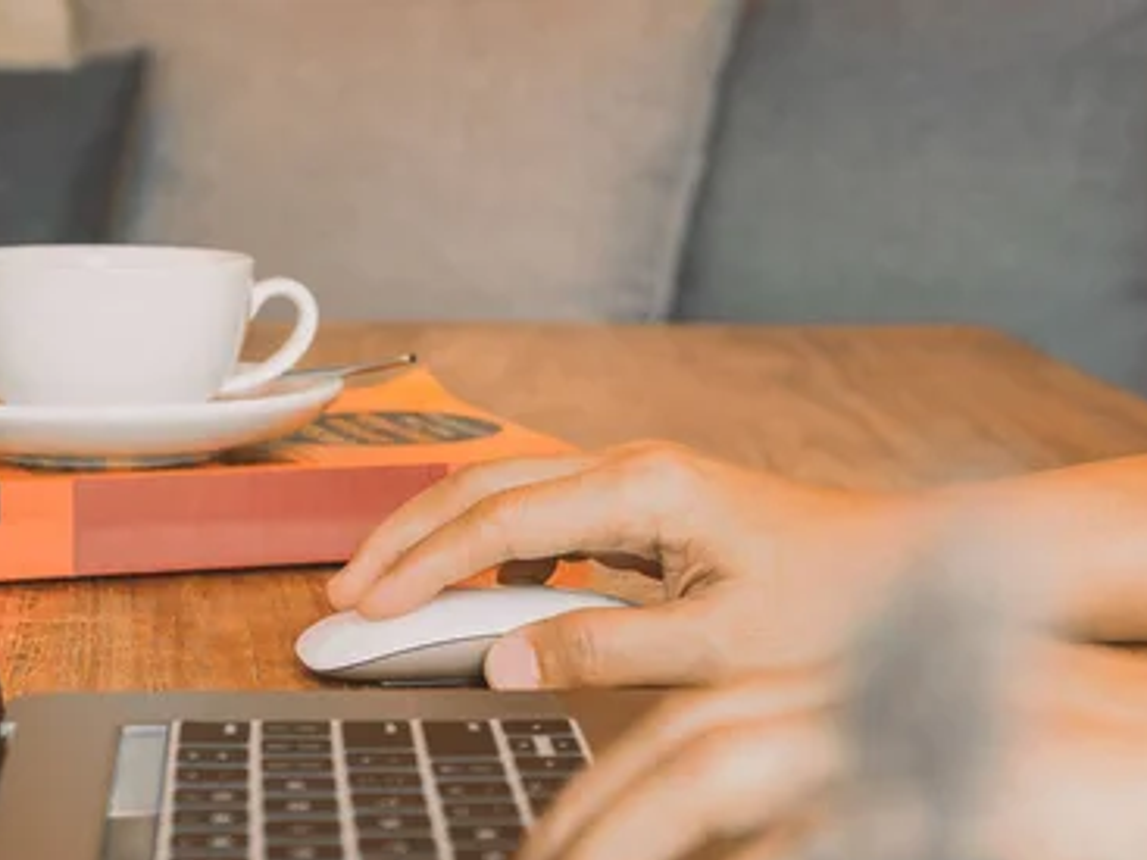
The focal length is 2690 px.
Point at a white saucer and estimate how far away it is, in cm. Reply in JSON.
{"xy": [107, 426], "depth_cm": 88.1}
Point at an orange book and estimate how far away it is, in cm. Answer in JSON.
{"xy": [229, 495], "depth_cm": 88.9}
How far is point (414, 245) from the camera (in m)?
1.707
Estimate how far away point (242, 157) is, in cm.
170.8
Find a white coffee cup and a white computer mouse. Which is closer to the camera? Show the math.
White coffee cup: at (120, 323), depth ≈ 90.6 cm
White computer mouse: at (432, 636), depth ≈ 78.9 cm
Depths: 78.9 < 90.6
Closer to the camera: white computer mouse
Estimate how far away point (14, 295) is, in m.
0.906
